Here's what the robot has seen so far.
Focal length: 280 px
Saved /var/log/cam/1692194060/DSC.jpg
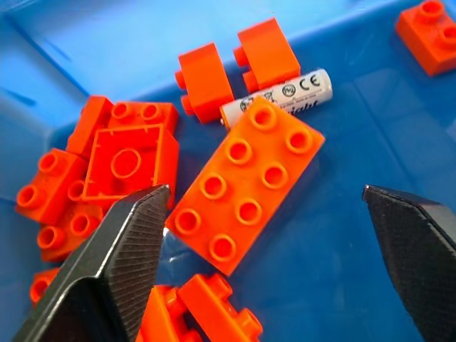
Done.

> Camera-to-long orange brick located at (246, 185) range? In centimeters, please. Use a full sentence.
The camera sees the long orange brick located at (246, 185) at a depth of 10.5 centimeters.
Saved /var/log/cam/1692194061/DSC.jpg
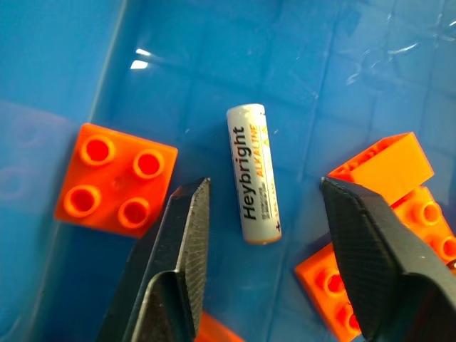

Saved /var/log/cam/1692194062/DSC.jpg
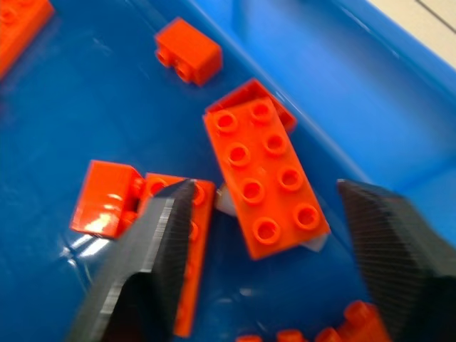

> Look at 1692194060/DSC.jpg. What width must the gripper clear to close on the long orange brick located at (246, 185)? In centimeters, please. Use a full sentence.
The width across the long orange brick located at (246, 185) works out to 3.1 centimeters.
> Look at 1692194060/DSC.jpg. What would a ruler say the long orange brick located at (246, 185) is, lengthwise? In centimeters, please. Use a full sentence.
The true length of the long orange brick located at (246, 185), not its pixel size, is 6.1 centimeters.
